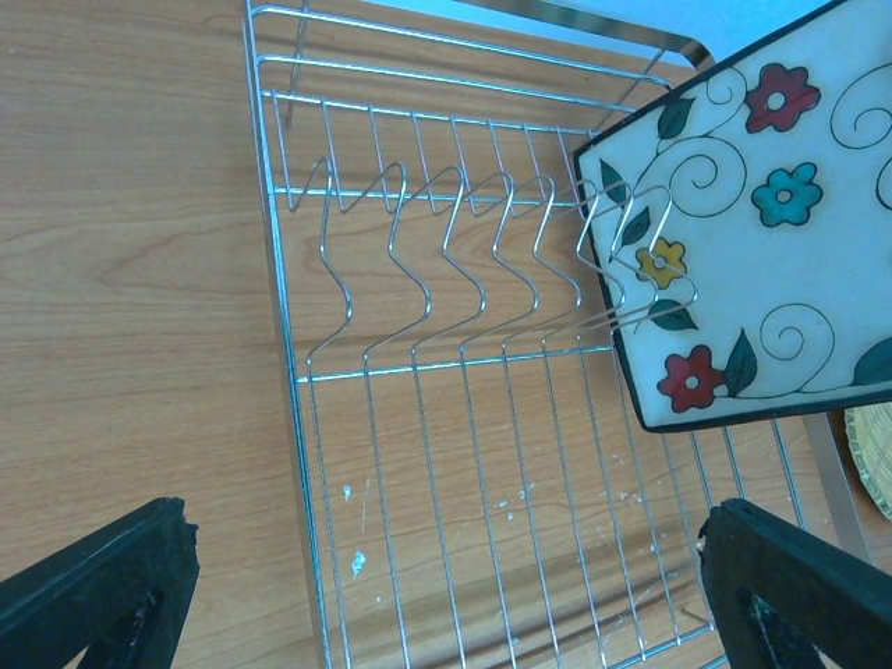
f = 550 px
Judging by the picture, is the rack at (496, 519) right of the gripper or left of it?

Right.

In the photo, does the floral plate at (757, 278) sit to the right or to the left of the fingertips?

Right.

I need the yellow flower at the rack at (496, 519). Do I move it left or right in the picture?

Left.

